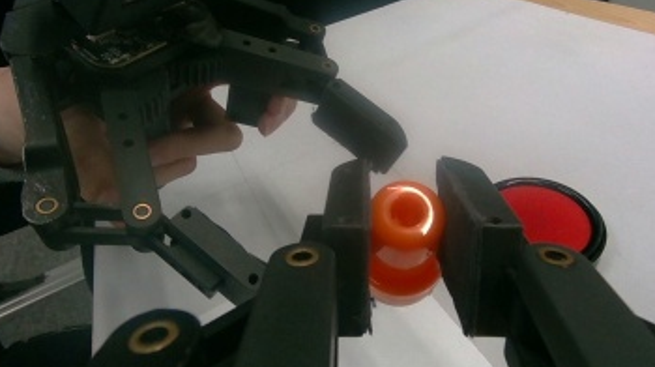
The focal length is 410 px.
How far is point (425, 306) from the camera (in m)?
0.199
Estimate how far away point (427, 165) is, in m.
0.282
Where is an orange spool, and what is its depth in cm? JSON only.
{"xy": [408, 212], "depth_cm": 9.4}
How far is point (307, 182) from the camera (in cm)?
28.9
